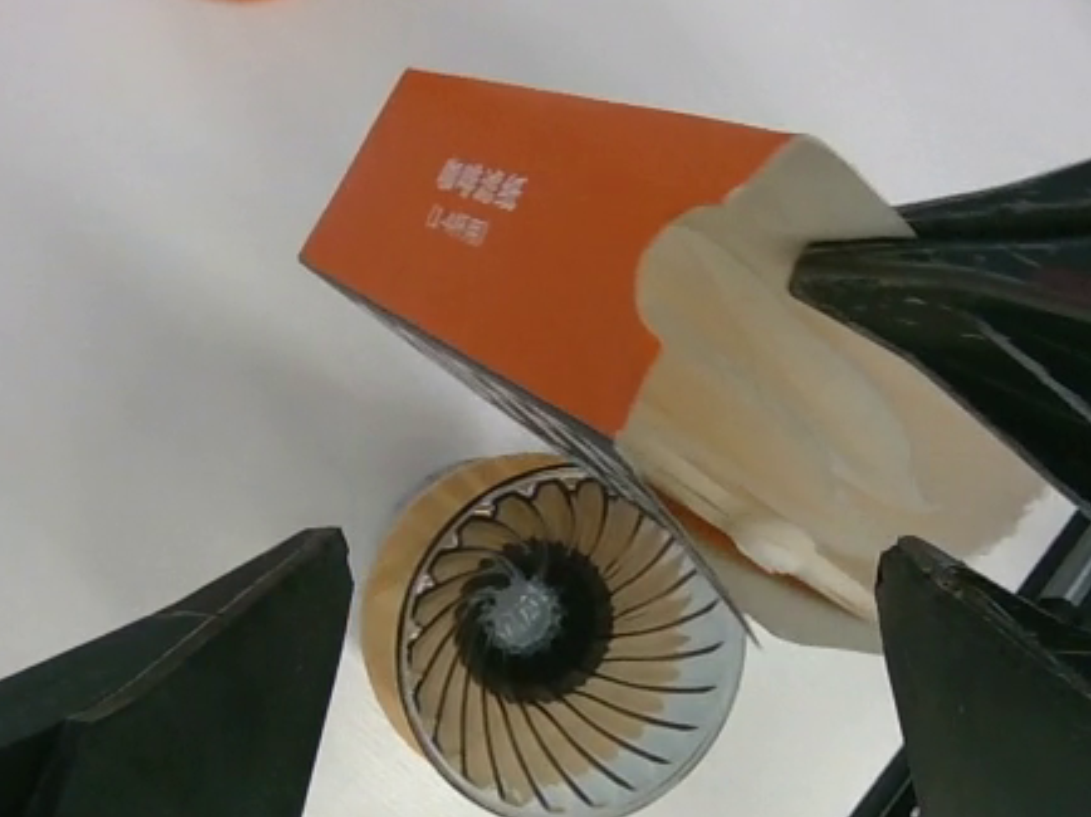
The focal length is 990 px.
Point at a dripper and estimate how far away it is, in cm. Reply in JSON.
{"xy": [652, 700], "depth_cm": 33.4}
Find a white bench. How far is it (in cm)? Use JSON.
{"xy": [11, 285], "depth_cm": 39.5}
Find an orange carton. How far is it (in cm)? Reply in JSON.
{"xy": [514, 247], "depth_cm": 18.2}
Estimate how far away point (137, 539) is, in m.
0.405
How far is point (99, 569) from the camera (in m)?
0.399
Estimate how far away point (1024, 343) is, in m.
0.165
